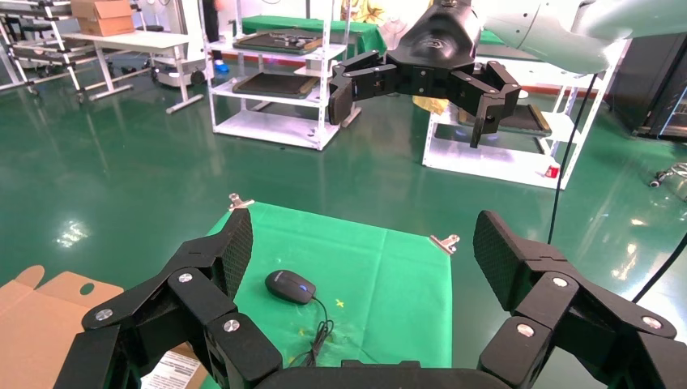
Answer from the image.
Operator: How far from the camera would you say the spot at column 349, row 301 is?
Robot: Approx. 28.8 inches.
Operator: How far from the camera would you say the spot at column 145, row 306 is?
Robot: Approx. 3.9 inches.
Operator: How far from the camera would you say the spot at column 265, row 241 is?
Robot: Approx. 34.2 inches.
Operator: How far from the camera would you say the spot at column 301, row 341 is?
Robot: Approx. 25.3 inches.
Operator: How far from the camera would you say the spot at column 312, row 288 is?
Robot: Approx. 28.2 inches.
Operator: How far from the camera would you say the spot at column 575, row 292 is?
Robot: Approx. 3.9 inches.
